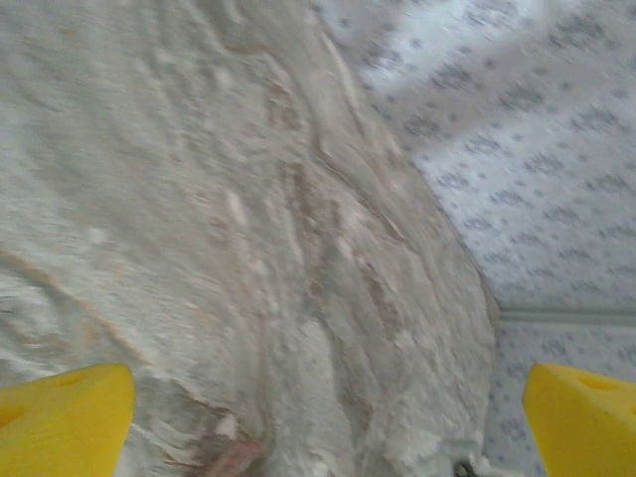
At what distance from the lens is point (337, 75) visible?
0.462 meters

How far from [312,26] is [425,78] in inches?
5.98

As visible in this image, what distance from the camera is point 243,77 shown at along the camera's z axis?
13.92 inches

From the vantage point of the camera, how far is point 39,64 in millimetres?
232

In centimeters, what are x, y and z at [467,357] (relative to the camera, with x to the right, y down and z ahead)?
(25.8, 21.0, 69.1)

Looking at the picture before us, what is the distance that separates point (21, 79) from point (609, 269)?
82.8 centimetres

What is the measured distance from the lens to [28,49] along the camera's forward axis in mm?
229

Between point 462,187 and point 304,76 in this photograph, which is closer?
point 304,76

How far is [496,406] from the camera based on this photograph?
79.3cm

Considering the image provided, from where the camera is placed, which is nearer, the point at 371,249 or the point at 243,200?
the point at 243,200

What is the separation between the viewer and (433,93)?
0.495 m

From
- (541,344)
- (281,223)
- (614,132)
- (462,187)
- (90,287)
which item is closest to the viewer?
(90,287)

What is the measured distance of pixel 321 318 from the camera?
0.407 m

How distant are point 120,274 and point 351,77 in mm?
362

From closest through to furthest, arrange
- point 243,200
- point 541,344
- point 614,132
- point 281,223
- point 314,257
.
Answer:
point 243,200 → point 281,223 → point 314,257 → point 614,132 → point 541,344

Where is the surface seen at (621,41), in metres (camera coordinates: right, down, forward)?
(0.296, -0.196, 0.383)

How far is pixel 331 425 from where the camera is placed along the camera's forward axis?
1.331ft

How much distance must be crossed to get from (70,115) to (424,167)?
48.6 centimetres

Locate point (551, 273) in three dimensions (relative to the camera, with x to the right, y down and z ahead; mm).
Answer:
(434, 66, 737)

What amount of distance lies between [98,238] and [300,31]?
0.996 feet

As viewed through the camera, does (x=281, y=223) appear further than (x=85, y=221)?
Yes

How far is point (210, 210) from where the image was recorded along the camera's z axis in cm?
31.6

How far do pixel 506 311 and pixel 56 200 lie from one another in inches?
34.61
